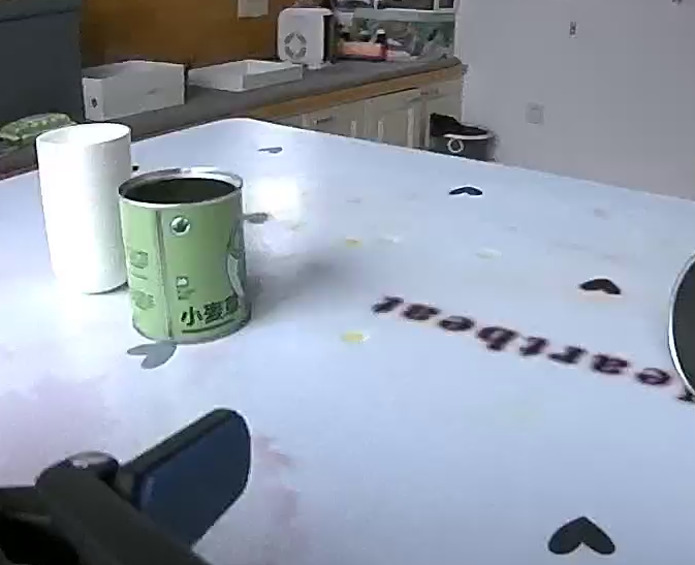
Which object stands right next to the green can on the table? The white cylinder
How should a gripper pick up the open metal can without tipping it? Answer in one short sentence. Grip it firmly around its sides and lift it straight up, keeping it upright.
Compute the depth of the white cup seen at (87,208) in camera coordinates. 17.4 inches
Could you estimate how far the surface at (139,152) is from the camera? 31.3 inches
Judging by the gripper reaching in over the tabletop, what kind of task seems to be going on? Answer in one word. Manipulation
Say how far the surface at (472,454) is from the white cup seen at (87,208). 10.7 inches
